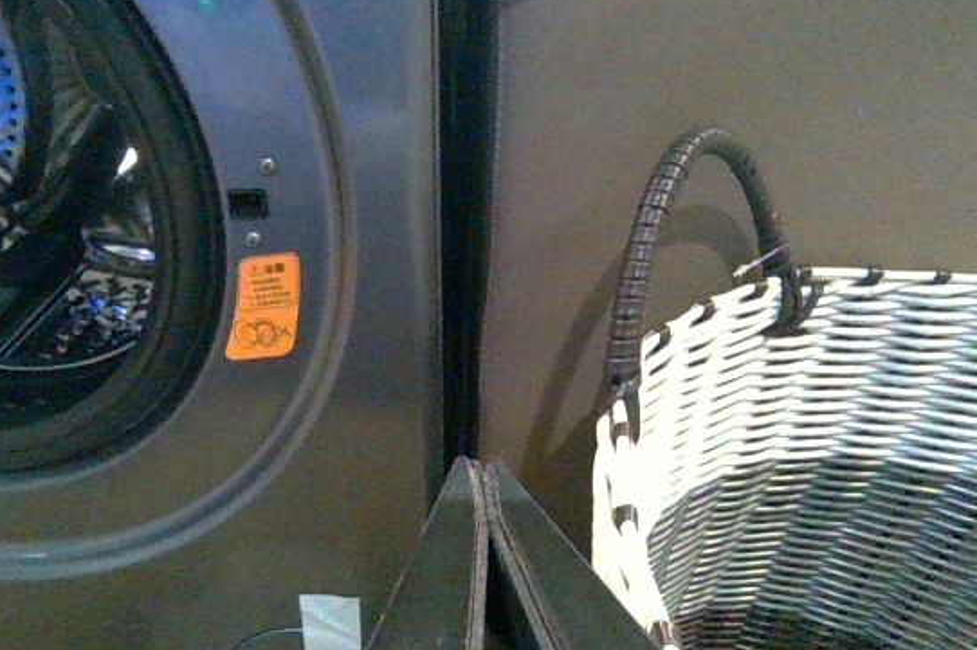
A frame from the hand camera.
Operator: Could you tell me whether the yellow sticker would fit into a gap 54 millimetres wide?
Robot: yes
Operator: Estimate the distance that separates the yellow sticker at pixel (265,308) and the woven white-grey basket at pixel (831,470). Measure in mm.
Robot: 319 millimetres
Operator: Camera distance of the woven white-grey basket in mm?
Robot: 393 millimetres
